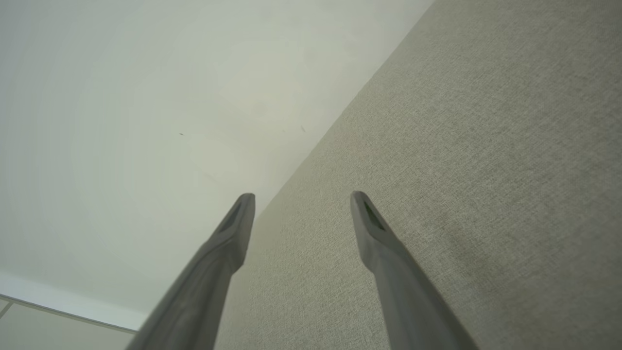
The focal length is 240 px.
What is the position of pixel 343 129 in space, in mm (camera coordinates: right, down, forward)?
(48, -102, 381)

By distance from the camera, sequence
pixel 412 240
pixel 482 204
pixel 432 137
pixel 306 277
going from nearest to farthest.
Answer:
pixel 482 204 < pixel 412 240 < pixel 432 137 < pixel 306 277

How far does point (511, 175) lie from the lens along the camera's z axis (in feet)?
0.471

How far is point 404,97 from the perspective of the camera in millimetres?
270

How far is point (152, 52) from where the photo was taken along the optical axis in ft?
1.651

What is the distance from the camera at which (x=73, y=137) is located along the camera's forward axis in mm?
598

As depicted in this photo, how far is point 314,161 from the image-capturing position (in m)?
0.421

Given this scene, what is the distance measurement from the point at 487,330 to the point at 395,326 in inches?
3.90

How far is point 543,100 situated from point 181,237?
91.3 cm

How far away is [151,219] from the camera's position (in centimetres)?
75.6

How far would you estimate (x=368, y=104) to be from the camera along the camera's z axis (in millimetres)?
349

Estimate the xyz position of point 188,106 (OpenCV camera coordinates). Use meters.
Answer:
(-0.300, -0.210, 0.571)

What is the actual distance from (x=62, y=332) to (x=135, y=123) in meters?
0.949

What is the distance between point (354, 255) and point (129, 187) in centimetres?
74.5

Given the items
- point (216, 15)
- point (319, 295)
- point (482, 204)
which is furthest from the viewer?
point (216, 15)

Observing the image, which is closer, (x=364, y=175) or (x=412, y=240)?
(x=412, y=240)

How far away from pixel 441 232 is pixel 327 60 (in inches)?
19.31

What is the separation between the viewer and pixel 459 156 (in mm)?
177

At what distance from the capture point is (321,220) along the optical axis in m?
0.293

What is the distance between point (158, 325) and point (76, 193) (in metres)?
0.930

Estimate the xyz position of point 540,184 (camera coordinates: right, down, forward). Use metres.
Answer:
(0.127, -0.005, 0.130)

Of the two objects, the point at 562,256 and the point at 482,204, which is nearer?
the point at 562,256

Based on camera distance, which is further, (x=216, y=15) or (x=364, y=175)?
(x=216, y=15)
